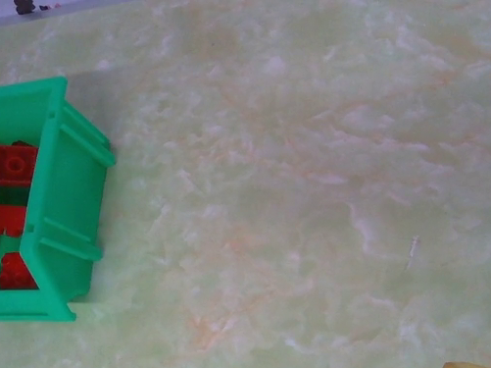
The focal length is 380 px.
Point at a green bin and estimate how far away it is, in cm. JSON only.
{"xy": [30, 112], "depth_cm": 31.5}
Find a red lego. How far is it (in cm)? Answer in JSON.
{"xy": [7, 166], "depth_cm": 32.1}
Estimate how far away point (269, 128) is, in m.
0.331
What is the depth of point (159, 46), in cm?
38.6
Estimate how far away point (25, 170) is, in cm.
32.7
